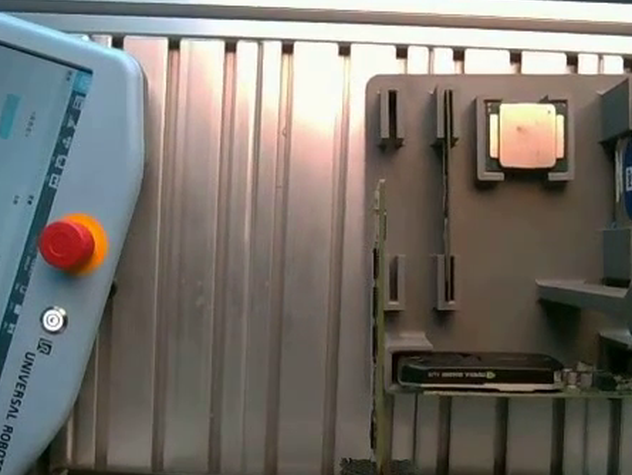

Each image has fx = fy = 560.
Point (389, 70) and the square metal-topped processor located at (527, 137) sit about 0.105 meters from each other.
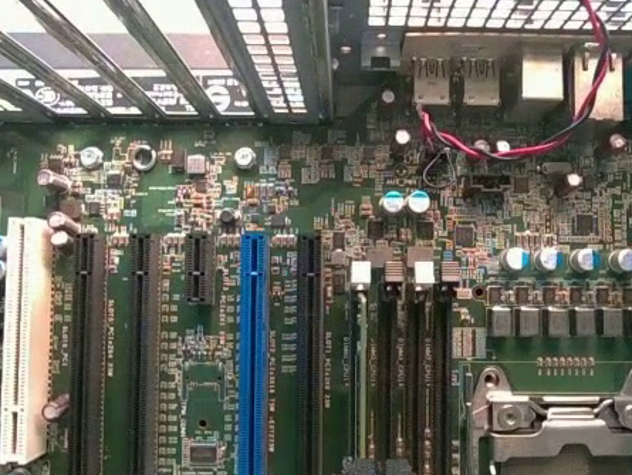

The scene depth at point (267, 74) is 0.169 meters.
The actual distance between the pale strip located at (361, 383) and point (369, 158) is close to 0.086 meters.
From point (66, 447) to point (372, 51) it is 0.181 meters.
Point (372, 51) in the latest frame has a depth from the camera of 0.190 meters.
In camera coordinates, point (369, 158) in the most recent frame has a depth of 0.214 meters.
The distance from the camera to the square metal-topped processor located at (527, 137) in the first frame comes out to 0.361 meters.
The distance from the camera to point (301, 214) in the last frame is 0.214 meters.
